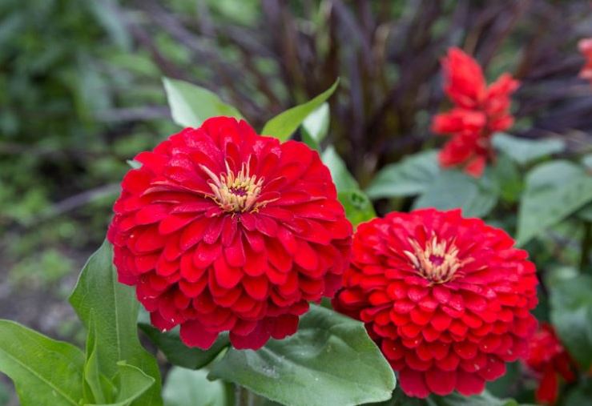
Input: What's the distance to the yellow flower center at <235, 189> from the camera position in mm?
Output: 380 mm
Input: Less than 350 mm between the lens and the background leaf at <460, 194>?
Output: no
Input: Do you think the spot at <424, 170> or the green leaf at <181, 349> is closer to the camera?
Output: the green leaf at <181, 349>
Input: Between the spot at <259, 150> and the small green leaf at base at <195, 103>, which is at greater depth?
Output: the small green leaf at base at <195, 103>
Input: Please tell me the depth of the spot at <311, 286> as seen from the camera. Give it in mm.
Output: 367 mm
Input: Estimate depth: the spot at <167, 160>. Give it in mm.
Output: 384 mm
